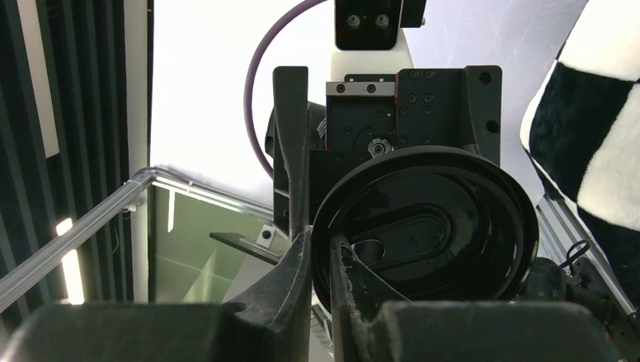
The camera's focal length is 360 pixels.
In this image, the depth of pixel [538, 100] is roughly 55.9 centimetres.
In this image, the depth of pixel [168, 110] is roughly 82.2 centimetres.
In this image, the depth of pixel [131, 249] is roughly 313.2 centimetres.
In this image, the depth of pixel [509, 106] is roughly 70.5 centimetres.
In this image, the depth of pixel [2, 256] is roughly 219.4 centimetres.
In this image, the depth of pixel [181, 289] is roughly 358.0 centimetres.
